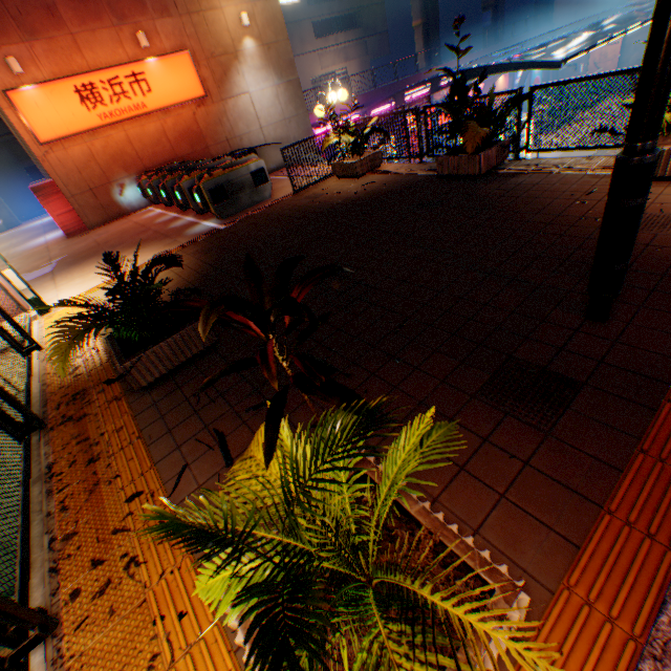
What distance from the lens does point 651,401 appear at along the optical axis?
2.35m

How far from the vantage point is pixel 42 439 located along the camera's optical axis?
377cm

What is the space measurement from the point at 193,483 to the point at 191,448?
15.7 inches

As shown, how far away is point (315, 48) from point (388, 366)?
5244cm

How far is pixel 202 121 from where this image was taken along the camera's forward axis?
49.6 feet

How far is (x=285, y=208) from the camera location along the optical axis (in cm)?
888

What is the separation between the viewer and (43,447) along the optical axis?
3.66 metres

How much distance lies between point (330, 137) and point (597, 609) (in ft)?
33.1

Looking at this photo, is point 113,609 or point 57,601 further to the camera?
point 57,601

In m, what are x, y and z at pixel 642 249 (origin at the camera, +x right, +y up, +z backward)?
(3.38, 0.95, -3.70)

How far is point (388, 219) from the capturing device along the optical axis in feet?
20.8

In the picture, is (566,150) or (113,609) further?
(566,150)

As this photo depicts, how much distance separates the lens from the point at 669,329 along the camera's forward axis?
2.78m

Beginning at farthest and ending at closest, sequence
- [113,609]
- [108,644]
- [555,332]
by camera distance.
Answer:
1. [555,332]
2. [113,609]
3. [108,644]

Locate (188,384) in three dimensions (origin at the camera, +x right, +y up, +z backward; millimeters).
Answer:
(-1706, -565, -3885)

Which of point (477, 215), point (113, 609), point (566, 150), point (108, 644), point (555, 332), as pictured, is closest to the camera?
point (108, 644)

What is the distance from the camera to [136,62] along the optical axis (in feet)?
42.4

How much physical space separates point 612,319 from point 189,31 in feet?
60.5

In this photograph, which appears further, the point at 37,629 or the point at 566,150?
the point at 566,150

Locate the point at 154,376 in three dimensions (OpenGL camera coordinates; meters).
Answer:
(-2.13, -0.49, -3.95)

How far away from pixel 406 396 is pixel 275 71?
19.3 m

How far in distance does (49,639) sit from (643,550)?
353 centimetres

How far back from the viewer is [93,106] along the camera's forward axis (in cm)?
1259
